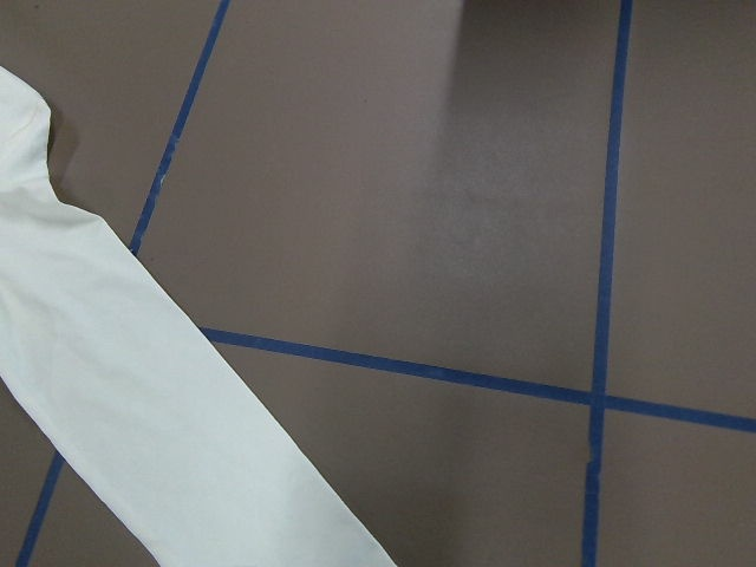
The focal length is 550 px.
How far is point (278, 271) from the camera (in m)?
0.465
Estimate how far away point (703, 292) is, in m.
0.424
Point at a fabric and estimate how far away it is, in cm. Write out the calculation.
Position in the image: (150, 416)
Opposite edges: (44, 431), (190, 321)
Size in pixels = √((190 − 44)² + (431 − 321)²) = 183 px
Real size ≈ 14.3 cm
Distance = focal length × real size / size in pixels = 550 × 14.3 / 183 = 43.0 cm
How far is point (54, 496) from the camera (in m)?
0.421
